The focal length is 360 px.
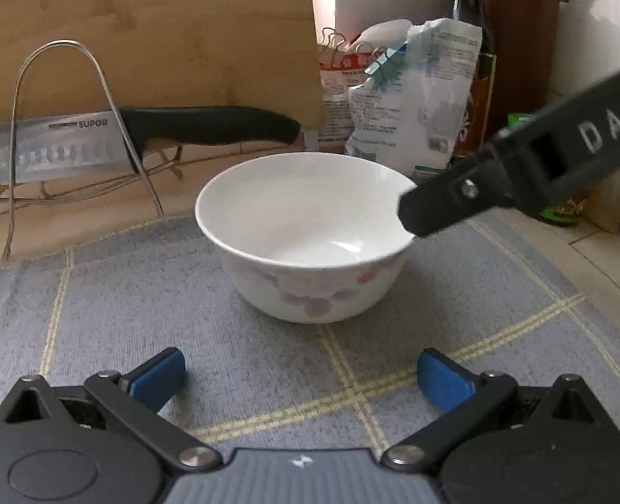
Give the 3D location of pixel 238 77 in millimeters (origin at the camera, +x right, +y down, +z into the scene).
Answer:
(-53, -132, 243)

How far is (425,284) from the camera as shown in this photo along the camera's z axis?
199 millimetres

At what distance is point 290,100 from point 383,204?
12.8 centimetres

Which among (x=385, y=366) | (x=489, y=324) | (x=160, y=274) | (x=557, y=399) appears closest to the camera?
(x=557, y=399)

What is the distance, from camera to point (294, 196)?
213mm

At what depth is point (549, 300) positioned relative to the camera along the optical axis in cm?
18.8

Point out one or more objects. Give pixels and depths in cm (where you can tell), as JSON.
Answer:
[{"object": "knife", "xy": [115, 143], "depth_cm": 21.5}, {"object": "white bowl", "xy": [308, 234], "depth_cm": 21.6}, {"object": "wire rack", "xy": [63, 138]}, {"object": "bamboo cutting board", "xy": [130, 34], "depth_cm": 20.3}, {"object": "grey checked mat", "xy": [115, 310], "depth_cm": 17.5}]

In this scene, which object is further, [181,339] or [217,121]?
[217,121]

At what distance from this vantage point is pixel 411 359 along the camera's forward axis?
15.6 centimetres

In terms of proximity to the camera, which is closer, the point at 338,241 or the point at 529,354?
the point at 529,354

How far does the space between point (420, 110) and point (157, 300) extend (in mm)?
255

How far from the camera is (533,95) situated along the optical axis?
1.047 ft

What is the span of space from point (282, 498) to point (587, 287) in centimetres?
25.7

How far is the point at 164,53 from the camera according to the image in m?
0.217

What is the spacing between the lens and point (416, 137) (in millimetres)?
290

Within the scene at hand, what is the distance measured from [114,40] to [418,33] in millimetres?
245

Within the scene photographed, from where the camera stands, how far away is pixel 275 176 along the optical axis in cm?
20.7

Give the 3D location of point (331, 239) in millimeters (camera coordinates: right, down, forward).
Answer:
(13, -8, 216)
